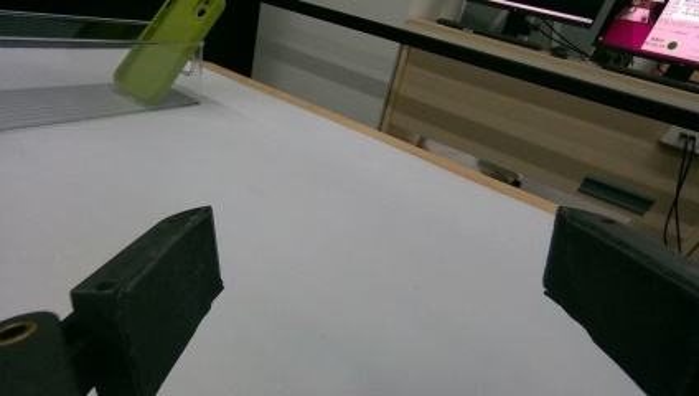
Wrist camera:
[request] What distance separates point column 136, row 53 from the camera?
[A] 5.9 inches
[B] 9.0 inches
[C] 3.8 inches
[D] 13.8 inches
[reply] D
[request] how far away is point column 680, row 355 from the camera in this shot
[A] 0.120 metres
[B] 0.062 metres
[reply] B
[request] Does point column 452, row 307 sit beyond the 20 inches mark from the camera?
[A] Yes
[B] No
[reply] B
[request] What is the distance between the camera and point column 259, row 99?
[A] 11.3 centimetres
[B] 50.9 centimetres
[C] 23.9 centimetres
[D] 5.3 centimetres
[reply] B
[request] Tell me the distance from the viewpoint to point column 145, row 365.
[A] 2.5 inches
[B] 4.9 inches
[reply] A
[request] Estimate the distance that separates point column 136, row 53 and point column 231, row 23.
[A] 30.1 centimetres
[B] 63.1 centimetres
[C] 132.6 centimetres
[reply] C
